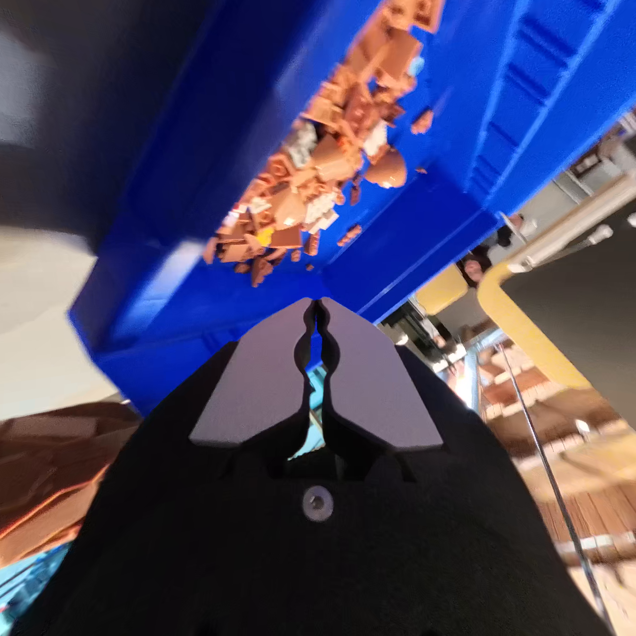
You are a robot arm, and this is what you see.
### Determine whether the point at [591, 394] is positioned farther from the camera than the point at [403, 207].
Yep.

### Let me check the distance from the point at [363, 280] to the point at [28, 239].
About 29.5 centimetres.

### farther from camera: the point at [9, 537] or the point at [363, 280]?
The point at [363, 280].

